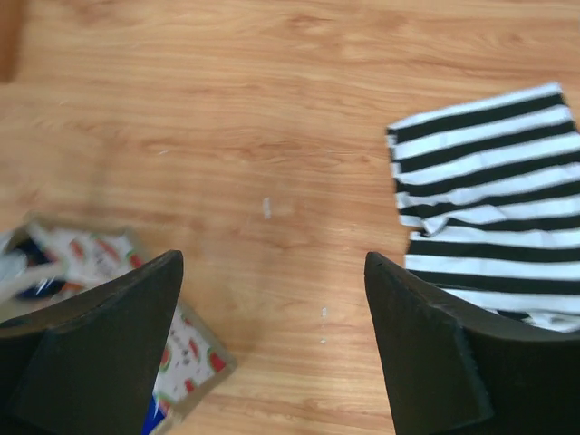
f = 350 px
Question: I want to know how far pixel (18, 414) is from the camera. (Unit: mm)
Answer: Depth: 63 mm.

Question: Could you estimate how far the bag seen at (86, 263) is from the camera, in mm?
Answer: 324 mm.

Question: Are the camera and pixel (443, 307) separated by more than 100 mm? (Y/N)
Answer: N

